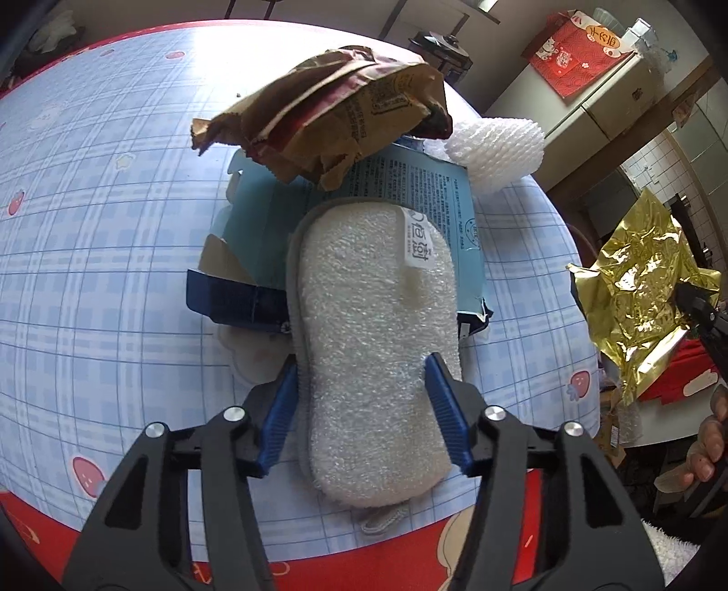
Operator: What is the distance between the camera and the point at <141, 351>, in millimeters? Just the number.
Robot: 108
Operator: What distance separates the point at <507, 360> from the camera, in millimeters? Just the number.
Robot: 189
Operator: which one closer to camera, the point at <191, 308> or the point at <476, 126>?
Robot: point at <191, 308>
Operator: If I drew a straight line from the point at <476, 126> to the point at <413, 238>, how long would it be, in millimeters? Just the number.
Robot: 138
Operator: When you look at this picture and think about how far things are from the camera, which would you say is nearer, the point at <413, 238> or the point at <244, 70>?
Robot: point at <413, 238>
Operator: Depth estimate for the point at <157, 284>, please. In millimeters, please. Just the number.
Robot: 123
